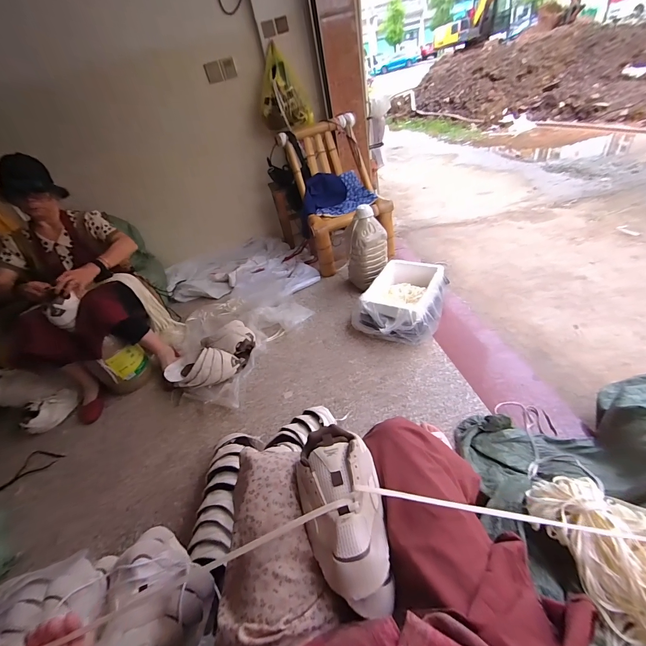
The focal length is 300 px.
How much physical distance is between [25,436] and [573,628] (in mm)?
1568

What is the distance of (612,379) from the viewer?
1.003 metres

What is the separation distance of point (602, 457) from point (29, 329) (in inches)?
68.90

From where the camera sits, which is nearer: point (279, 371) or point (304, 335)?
point (279, 371)

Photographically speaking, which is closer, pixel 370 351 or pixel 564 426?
pixel 564 426

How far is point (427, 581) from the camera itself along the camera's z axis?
0.359 m

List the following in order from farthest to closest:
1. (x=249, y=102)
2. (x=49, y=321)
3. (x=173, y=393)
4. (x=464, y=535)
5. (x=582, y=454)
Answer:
(x=249, y=102)
(x=173, y=393)
(x=49, y=321)
(x=582, y=454)
(x=464, y=535)

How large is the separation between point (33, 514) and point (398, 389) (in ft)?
4.128

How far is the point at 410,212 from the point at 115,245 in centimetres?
195.9

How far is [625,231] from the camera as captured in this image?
188.3cm

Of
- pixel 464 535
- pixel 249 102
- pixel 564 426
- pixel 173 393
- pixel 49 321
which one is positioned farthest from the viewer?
pixel 249 102

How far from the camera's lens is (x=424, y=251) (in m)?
1.812

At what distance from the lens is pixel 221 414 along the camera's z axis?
113.0cm

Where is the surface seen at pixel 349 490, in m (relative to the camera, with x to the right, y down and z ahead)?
(0.037, 0.238, 0.431)

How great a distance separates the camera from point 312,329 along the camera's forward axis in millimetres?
1396

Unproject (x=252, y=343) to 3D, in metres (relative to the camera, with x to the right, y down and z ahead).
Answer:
(-0.301, 0.089, 1.295)

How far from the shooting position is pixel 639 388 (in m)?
0.776

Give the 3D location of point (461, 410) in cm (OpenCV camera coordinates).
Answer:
(44.8, 28.4, 98.3)

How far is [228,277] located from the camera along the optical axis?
179.5 cm

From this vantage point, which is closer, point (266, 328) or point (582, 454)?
point (582, 454)

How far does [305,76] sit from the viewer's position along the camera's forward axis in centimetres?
169.9

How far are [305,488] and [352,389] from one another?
67.7cm

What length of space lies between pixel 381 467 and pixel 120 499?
0.942 m
